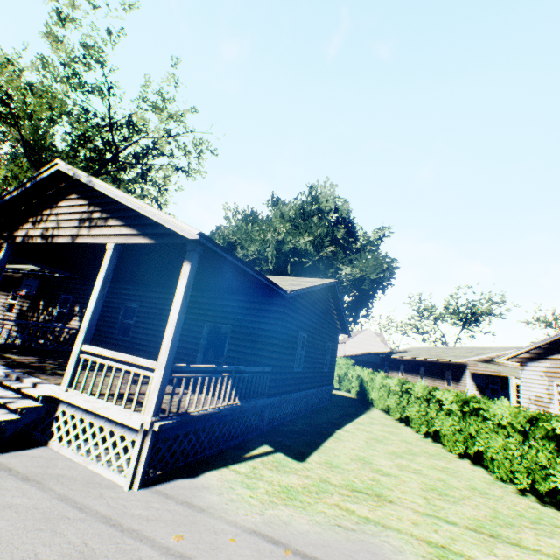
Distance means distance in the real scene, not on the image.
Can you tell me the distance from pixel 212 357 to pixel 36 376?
15435mm

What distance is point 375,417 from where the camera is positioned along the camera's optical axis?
15.5m

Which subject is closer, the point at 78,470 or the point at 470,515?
the point at 78,470

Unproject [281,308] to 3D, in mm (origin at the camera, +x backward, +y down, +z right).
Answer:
(-10094, 1025, 47)

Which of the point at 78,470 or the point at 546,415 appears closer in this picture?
the point at 78,470

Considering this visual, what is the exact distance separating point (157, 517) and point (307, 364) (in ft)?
30.8

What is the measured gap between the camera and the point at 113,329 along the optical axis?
13031mm

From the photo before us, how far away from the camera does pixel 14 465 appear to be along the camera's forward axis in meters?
4.86

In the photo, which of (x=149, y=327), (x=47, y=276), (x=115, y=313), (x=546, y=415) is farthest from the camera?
(x=47, y=276)

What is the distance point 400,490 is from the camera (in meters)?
6.63

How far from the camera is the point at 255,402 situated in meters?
8.30

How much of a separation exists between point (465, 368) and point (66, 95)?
1540 inches

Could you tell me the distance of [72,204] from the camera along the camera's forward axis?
8.02 metres

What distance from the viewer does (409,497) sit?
20.8 feet

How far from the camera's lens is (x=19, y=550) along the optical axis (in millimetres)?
3211

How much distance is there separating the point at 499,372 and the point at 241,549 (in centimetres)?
2540

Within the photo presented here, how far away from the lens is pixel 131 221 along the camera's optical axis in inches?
266

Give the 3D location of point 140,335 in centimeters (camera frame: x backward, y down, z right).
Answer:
(-1228, 244, -612)

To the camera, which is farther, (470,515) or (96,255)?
(96,255)

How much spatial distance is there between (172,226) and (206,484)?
5.00m

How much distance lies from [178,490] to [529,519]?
7.75 metres

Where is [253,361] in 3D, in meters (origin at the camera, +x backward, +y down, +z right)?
(-9.91, 2.89, -0.94)

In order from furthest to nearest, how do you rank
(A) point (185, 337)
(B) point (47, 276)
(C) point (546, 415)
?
1. (B) point (47, 276)
2. (A) point (185, 337)
3. (C) point (546, 415)
